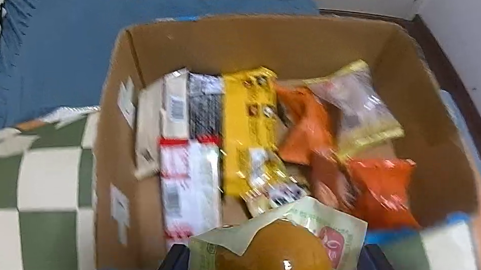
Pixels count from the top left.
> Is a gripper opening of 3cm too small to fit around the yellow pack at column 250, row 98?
Yes
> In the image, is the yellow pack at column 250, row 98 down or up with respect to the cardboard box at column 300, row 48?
Down
